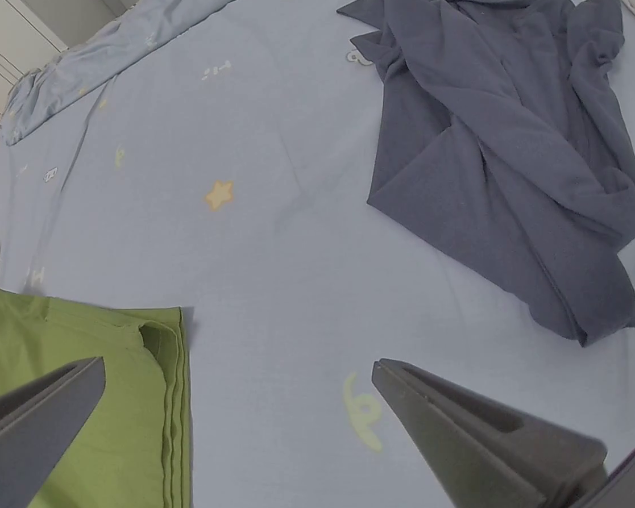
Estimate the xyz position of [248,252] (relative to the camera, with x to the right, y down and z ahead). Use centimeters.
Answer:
(-5.9, -0.1, 25.2)

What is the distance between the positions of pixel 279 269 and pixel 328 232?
50 mm

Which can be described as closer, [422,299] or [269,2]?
[422,299]

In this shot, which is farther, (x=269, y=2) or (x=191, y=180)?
(x=269, y=2)

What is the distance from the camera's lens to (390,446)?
178 millimetres

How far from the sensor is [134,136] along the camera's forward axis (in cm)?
36.8

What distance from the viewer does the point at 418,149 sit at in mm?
243

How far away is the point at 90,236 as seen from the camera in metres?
0.312

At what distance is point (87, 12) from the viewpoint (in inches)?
32.81

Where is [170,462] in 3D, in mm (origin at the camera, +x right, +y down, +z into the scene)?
(-105, 172, 190)

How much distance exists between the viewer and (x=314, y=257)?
23.7 cm

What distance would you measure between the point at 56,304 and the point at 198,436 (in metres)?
0.242

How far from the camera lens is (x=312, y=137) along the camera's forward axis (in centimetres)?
28.1

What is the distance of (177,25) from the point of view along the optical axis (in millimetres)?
465

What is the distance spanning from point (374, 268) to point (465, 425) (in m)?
0.164

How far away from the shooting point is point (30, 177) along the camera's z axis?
44.7cm

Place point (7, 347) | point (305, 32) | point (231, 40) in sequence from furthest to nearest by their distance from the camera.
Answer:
1. point (231, 40)
2. point (305, 32)
3. point (7, 347)

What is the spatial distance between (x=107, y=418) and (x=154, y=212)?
0.225 meters

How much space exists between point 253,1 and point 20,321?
677 mm

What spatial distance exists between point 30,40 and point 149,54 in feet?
3.167

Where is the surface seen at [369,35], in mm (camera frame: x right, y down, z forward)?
(75, -246, 294)

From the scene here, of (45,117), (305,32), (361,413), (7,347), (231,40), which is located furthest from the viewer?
(45,117)
